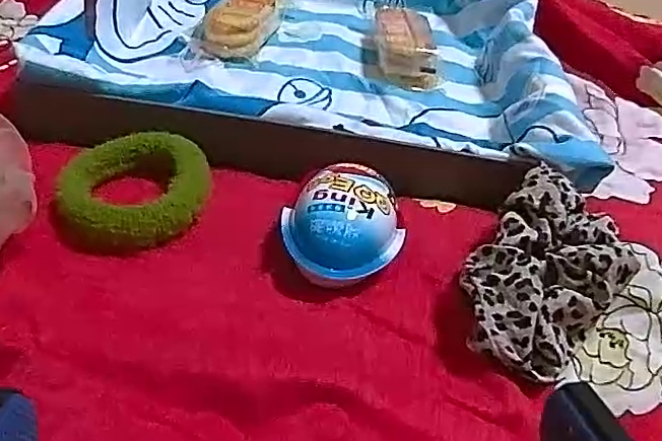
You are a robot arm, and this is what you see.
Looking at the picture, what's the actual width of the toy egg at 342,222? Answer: About 2.0 inches.
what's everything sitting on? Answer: It's all on a red fabric cover with pale flower prints.
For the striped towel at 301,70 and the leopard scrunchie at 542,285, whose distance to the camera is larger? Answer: The striped towel.
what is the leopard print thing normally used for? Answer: tying up hair
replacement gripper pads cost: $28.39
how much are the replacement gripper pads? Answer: The replacement gripper pads cost $28.39.
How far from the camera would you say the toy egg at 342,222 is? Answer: About 9.8 inches.
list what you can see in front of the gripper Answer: A fuzzy green ring, a blue and white egg-shaped toy, a leopard print scrunchie, and a box lined with striped cloth holding two wrapped snacks.
